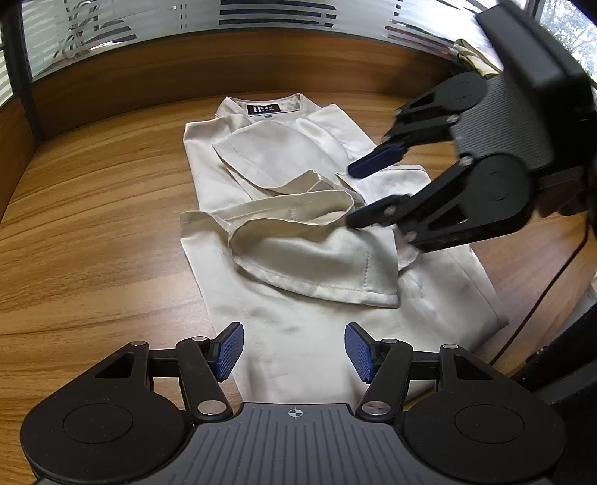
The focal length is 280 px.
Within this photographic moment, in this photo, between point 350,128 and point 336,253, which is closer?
point 336,253

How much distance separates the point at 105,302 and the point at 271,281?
13.7 centimetres

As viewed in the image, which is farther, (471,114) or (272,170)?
(272,170)

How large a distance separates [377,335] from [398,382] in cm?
13.7

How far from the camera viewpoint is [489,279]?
0.807 ft

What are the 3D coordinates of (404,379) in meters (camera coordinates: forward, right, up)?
(0.069, 0.030, -0.033)

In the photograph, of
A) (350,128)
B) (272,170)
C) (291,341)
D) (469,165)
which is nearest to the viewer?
(469,165)

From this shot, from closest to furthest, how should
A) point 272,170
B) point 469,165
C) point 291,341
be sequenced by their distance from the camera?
point 469,165
point 291,341
point 272,170

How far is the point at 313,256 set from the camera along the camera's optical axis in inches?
7.95

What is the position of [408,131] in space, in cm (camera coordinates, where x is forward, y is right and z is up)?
(18.3, 8.6, 9.8)

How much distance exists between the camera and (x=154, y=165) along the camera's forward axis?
278 mm

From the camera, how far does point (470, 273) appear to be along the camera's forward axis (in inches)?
9.69

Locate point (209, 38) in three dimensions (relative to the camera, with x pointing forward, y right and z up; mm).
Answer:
(302, -127, 328)

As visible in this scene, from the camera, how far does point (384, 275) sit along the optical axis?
0.685ft

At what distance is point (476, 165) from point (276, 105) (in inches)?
12.43

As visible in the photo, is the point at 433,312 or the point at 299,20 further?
the point at 299,20

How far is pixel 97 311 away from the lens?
17.8 cm

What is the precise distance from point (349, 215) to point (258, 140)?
14.4 centimetres

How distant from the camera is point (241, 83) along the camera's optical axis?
385mm

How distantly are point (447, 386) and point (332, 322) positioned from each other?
0.460ft

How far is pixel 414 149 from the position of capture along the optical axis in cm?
36.1

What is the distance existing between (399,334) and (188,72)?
1.464 feet

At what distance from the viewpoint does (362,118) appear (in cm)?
39.1
